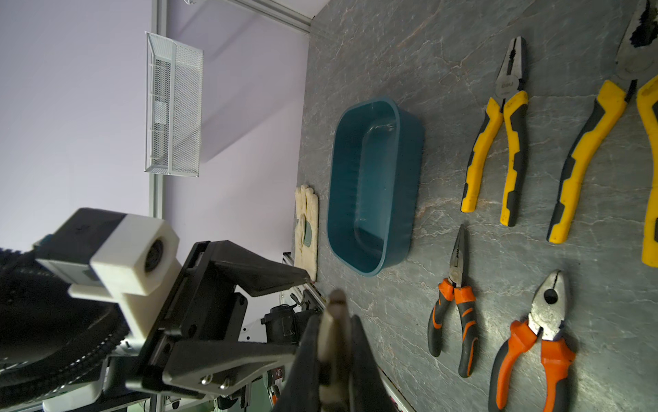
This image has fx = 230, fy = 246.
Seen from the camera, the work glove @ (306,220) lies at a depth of 66 centimetres.
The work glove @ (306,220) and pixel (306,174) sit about 13 centimetres from each other.
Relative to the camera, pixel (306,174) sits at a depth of 70 centimetres.
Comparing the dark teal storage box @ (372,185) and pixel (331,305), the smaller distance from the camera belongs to pixel (331,305).
